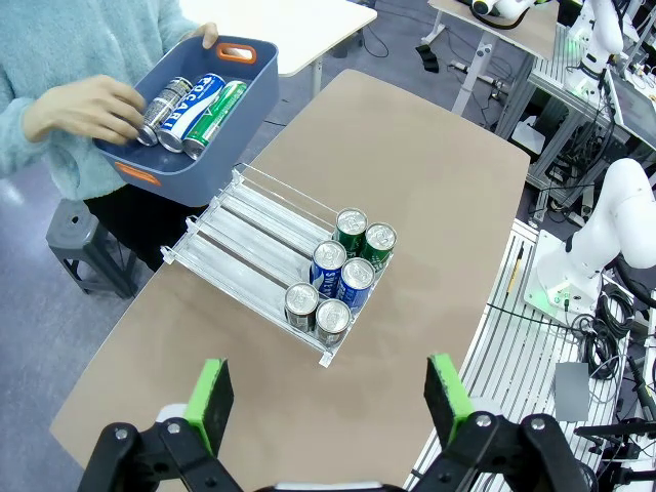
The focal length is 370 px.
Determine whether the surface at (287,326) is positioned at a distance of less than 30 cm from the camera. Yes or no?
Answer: no
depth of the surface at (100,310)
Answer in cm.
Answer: 149.2 cm
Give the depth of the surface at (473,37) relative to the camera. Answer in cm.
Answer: 290.2 cm
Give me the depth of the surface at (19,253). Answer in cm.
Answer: 156.2 cm
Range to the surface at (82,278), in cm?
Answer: 152.1 cm
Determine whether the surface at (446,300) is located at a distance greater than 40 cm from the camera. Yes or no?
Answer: yes
